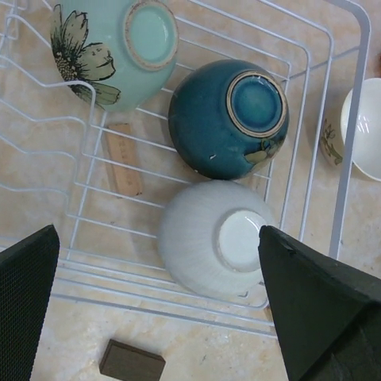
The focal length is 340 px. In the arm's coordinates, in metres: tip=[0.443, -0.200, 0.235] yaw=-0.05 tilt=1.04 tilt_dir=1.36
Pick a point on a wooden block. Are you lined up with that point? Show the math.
Wooden block: at (123, 159)
Going straight down, the gripper lands at: (107, 239)
Error right in the image ~ 0.013 m
Error up in the image ~ 0.081 m
Image right, in the arm's axes = (cos(yaw), sin(yaw)) = (cos(-0.05), sin(-0.05)) = (0.999, -0.050)
Image up, in the arm's axes = (-sin(yaw), cos(yaw)) = (0.050, 0.999)
Move = error right * image right + error up * image up = 0.013 * (0.999, -0.050) + 0.081 * (0.050, 0.999) = (0.017, 0.080) m
Target = tip + move = (0.443, -0.200) + (0.017, 0.080) = (0.460, -0.120) m
Length of the move = sqrt(0.017**2 + 0.080**2) = 0.082 m
Lined up (within 0.02 m)? 0.082 >= 0.02, so no
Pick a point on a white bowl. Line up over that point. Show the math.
White bowl: at (214, 238)
Going straight down, the gripper lands at: (107, 239)
Error right in the image ~ 0.080 m
Error up in the image ~ 0.000 m
Image right, in the arm's axes = (cos(yaw), sin(yaw)) = (cos(-0.05), sin(-0.05)) = (0.999, -0.050)
Image up, in the arm's axes = (-sin(yaw), cos(yaw)) = (0.050, 0.999)
Move = error right * image right + error up * image up = 0.080 * (0.999, -0.050) + 0.000 * (0.050, 0.999) = (0.080, -0.004) m
Target = tip + move = (0.443, -0.200) + (0.080, -0.004) = (0.523, -0.204) m
Length of the move = sqrt(0.080**2 + (-0.004)**2) = 0.080 m
Already lined up (within 0.02 m)? 0.080 >= 0.02, so no
